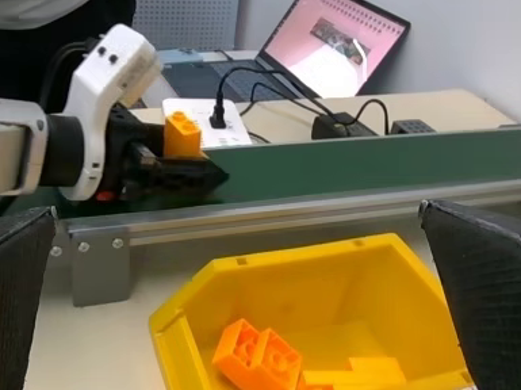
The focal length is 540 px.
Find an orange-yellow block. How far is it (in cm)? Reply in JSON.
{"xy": [256, 359], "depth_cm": 32.6}
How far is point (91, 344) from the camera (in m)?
0.364
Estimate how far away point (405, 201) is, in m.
0.433
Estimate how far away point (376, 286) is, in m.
0.372
